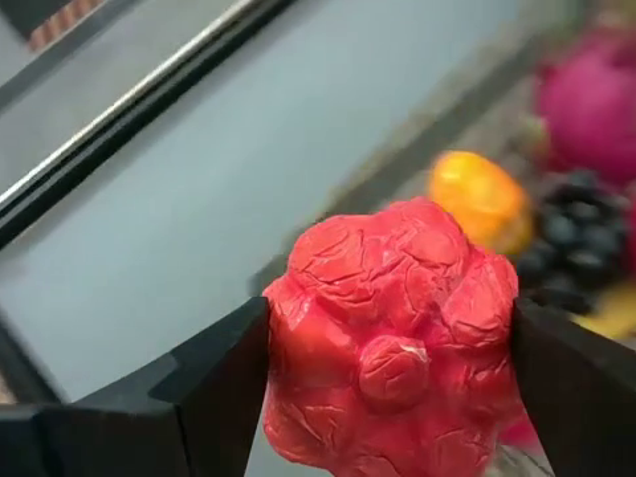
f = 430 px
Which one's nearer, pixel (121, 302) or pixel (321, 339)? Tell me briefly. Pixel (321, 339) is the nearer one.
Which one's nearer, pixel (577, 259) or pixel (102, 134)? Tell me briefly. Pixel (577, 259) is the nearer one.
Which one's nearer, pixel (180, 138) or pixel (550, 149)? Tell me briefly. Pixel (550, 149) is the nearer one.
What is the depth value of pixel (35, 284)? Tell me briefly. It's about 0.370 m away.
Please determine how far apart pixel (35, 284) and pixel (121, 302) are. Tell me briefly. 0.079 m or so.
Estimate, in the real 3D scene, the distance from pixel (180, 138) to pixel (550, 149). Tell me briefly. I get 0.293 m.
